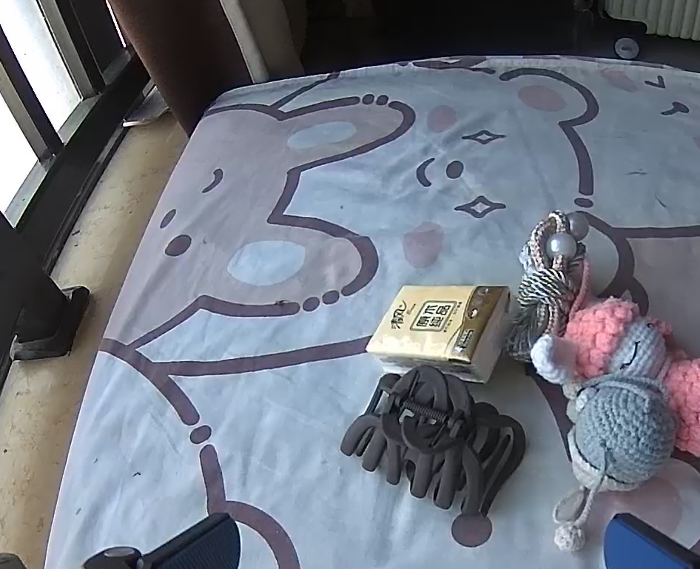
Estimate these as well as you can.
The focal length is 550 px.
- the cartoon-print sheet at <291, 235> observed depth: 0.432 m
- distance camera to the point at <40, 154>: 0.523 m
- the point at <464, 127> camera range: 0.490 m
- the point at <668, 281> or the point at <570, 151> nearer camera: the point at <668, 281>
